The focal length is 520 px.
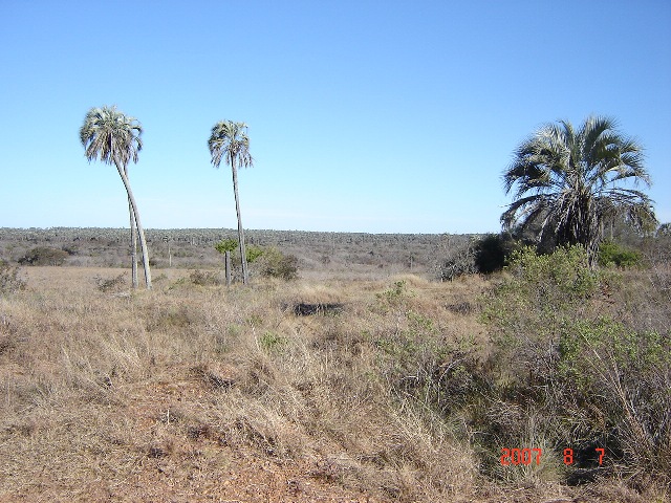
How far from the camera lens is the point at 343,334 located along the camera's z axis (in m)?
9.07

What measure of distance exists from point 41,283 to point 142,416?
24.6 m

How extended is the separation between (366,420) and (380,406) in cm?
30

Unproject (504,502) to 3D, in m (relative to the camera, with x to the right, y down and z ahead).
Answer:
(1.22, 1.81, 3.75)

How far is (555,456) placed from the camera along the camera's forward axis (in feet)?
13.9

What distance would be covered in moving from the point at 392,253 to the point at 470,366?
2127 inches

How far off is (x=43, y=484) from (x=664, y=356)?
16.4ft

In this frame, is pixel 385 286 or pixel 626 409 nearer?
pixel 626 409

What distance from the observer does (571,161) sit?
11242 millimetres

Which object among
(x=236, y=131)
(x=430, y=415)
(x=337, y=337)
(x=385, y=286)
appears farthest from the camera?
(x=236, y=131)

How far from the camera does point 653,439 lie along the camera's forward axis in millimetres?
3920

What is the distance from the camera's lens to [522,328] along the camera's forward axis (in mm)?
5168

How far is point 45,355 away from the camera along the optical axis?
26.6 ft

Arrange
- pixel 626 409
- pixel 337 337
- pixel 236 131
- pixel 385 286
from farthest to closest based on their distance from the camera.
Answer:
pixel 236 131, pixel 385 286, pixel 337 337, pixel 626 409

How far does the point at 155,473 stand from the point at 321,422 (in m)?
1.52

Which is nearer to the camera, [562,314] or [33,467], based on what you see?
[33,467]

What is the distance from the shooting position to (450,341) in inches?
261

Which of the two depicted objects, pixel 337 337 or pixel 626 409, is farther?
pixel 337 337

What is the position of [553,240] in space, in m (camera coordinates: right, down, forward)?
(5.03, -0.25, 12.05)

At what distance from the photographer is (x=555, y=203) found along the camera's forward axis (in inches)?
439

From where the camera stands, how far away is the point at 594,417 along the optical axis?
448 centimetres

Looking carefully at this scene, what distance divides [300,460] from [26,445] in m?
2.50

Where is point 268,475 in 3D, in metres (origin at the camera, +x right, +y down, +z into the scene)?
(-0.53, 1.80, 4.18)
